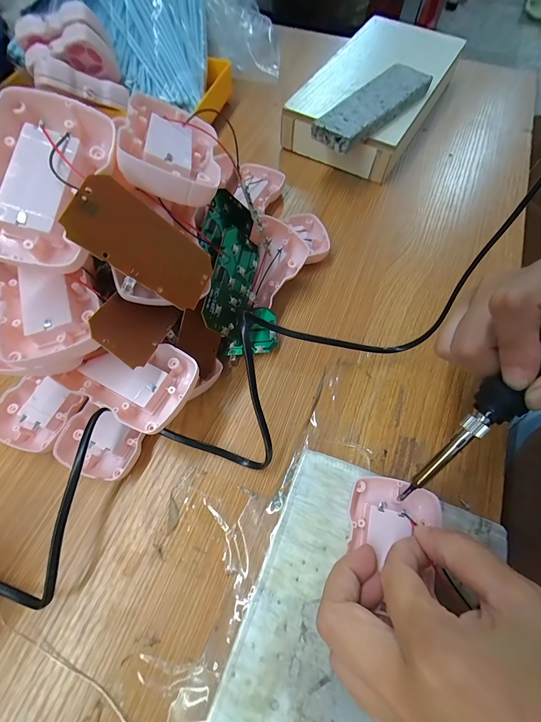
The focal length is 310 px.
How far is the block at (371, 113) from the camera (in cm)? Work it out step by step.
Edges: (322, 143), (421, 71)
Actual size ≈ 12.8 cm
Size in pixels = sqrt((421 - 322)^2 + (143 - 71)^2) = 122 px
Depth = focal length * actual size / size in pixels = 310 * 12.8 / 122 = 32.5 cm
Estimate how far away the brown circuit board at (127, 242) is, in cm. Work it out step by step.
Edges: (73, 197), (206, 287)
Actual size ≈ 8.6 cm
Size in pixels = sqrt((206 - 73)^2 + (287 - 197)^2) = 161 px
Depth = focal length * actual size / size in pixels = 310 * 8.6 / 161 = 16.6 cm
